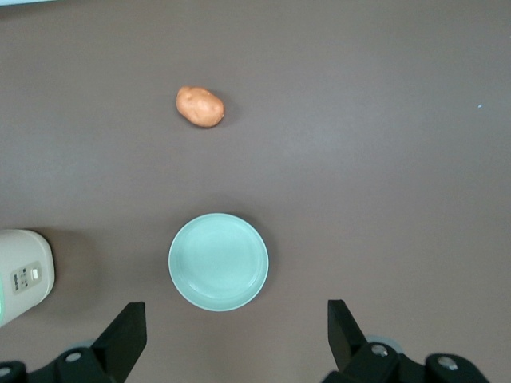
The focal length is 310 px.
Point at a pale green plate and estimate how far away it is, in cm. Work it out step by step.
Pixel: (219, 261)
Edge pixels: (168, 262), (268, 262)
Apparent size = 268 - 168 = 100 px
Real size ≈ 19.8 cm
Depth = focal length × real size / apparent size = 310 × 19.8 / 100 = 61.4 cm
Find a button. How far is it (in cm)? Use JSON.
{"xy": [35, 274], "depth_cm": 56.5}
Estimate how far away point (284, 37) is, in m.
0.596
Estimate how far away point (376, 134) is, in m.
0.608
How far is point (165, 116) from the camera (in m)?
0.613
